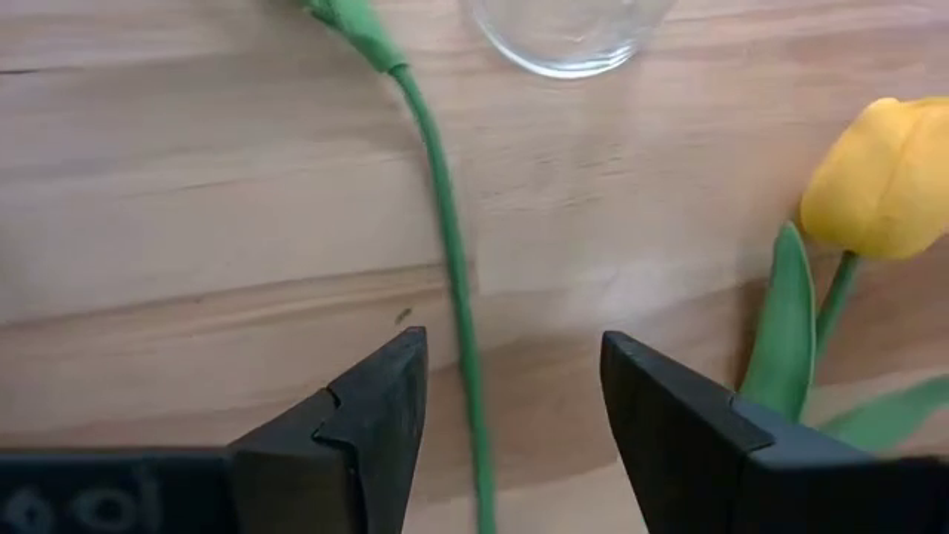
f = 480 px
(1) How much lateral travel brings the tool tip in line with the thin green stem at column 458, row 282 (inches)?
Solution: I'd say 0.6 in left.
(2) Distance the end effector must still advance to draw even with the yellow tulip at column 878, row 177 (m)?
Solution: I'd say 0.031 m.
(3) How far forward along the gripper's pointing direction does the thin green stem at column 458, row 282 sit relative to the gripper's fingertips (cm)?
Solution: About 3.3 cm along the axis.
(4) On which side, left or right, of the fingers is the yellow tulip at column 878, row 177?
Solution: Going by the photo, right.
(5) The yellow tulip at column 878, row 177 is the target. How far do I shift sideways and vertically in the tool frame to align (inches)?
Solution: The gripper should go 3.8 in right and 1.4 in up.
